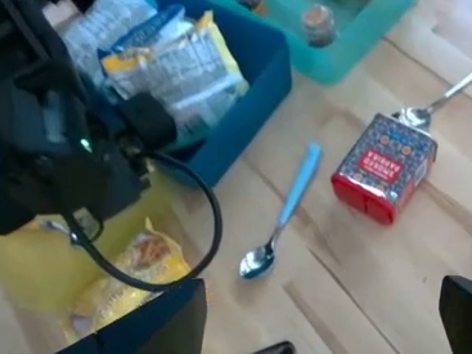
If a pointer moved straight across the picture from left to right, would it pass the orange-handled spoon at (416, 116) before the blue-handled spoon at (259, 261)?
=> no
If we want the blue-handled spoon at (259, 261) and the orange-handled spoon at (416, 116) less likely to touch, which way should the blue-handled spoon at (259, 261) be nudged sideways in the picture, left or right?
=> left
